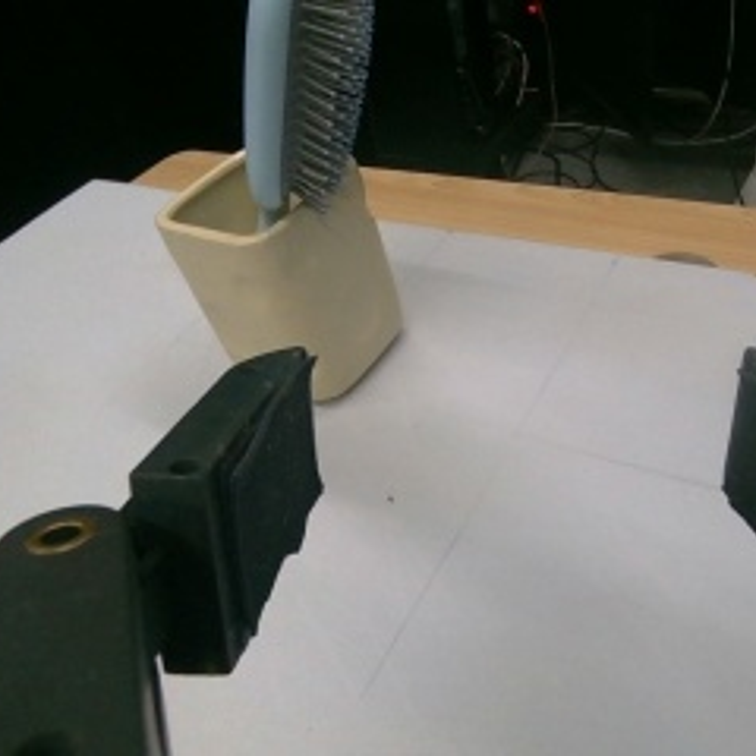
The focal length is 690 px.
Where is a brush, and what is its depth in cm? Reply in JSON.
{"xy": [310, 36], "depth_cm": 24.8}
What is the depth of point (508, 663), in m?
0.252
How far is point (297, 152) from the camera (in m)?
0.278
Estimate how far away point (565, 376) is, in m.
0.352
